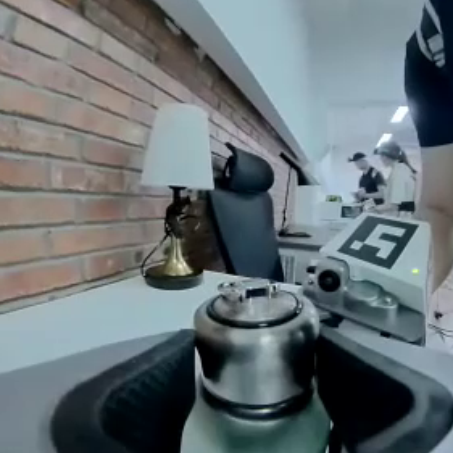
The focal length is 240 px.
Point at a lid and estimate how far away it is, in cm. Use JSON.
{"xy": [249, 305], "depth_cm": 10.3}
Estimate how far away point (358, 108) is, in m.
3.053
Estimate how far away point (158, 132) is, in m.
0.459
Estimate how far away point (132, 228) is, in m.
0.545
